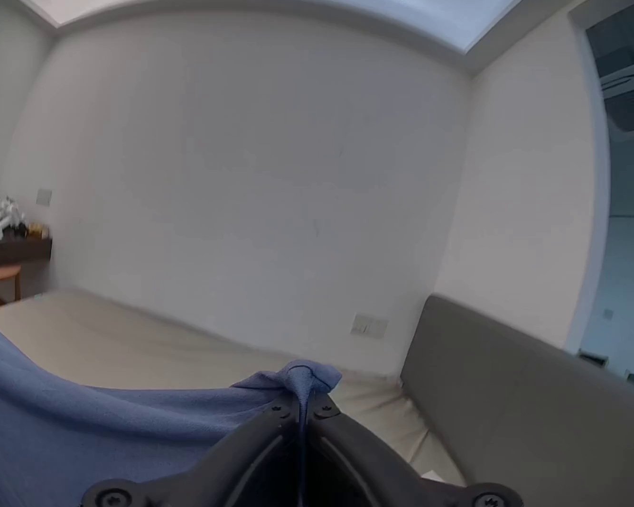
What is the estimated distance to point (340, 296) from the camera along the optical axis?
131.2cm

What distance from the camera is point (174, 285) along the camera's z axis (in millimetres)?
1247

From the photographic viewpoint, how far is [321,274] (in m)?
1.300

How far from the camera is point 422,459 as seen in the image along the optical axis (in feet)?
2.242

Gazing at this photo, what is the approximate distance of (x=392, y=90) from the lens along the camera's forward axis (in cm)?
127.3

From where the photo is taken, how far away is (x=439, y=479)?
0.579 m

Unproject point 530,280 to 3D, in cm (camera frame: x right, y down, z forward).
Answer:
(72.6, 7.1, 72.8)

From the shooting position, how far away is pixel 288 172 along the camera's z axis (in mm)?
1262

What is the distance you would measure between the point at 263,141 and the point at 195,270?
2.366ft

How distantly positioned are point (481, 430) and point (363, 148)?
1295mm

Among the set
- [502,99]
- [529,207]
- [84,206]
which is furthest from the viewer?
[84,206]

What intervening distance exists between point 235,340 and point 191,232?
0.592 m

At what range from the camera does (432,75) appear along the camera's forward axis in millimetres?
1283

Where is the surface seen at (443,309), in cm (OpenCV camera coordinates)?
(57.6, 24.3, 111.8)

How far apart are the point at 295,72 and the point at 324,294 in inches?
46.29

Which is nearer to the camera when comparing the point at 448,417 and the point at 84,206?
the point at 448,417

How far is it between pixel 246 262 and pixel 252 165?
0.471 metres

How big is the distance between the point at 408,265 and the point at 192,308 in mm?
1125

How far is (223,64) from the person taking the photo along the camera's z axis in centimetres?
119.6

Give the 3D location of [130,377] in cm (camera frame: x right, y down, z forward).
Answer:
(-63.7, 40.9, 70.1)

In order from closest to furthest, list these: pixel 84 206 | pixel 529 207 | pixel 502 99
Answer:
pixel 529 207
pixel 502 99
pixel 84 206

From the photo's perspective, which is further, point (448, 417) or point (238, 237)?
point (238, 237)
